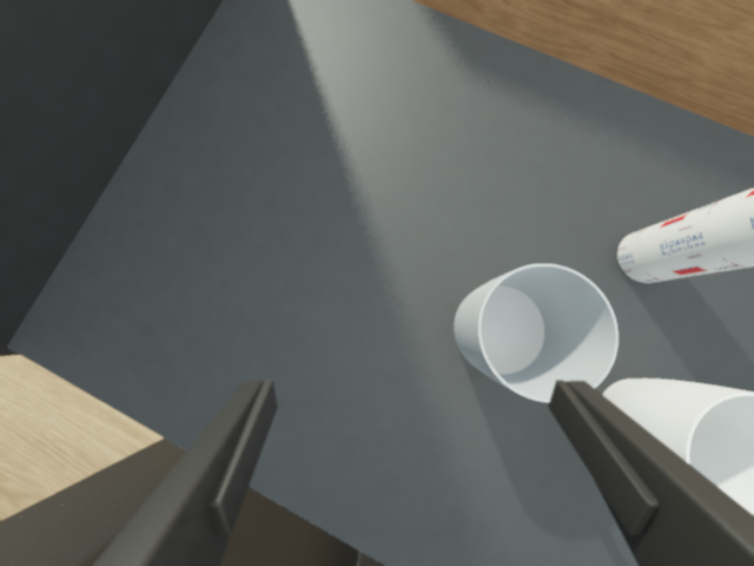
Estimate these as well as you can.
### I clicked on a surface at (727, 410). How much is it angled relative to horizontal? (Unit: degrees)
86 deg

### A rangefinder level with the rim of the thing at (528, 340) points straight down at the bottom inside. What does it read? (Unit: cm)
9.5 centimetres

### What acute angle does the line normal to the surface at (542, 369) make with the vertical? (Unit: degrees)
87 deg

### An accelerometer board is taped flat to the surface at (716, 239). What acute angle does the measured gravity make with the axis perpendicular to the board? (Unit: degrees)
90 deg

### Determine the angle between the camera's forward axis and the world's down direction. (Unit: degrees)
8 deg

